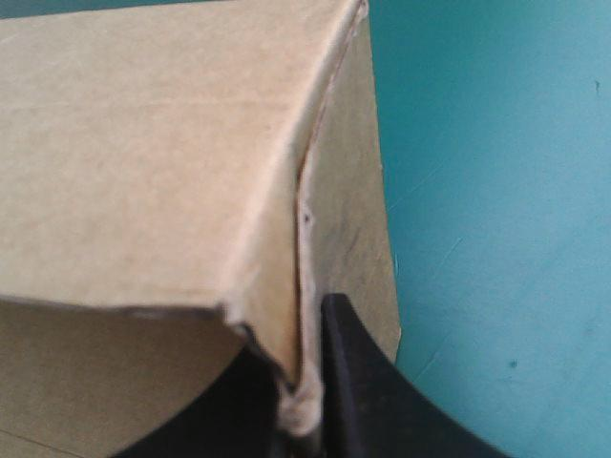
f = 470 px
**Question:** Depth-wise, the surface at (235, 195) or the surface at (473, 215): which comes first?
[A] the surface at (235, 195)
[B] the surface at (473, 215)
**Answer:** A

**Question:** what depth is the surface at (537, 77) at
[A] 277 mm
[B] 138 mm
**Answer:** A

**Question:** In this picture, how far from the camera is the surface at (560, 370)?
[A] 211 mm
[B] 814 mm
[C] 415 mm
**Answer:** A

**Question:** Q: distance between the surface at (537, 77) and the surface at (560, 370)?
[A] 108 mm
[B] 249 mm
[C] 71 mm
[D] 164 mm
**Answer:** D

